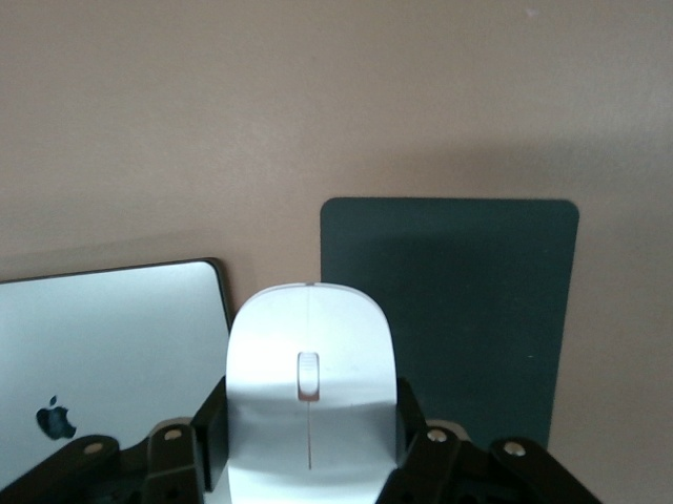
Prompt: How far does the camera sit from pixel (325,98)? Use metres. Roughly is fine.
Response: About 0.25 m.

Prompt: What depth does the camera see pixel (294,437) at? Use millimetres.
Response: Roughly 132 mm.

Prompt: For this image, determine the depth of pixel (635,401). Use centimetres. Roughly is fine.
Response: Estimated at 28 cm.

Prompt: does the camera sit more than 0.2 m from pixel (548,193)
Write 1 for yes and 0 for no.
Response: 1

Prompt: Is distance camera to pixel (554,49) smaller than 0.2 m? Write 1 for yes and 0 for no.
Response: 0

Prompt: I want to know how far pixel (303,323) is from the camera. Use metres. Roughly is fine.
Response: Around 0.13 m.

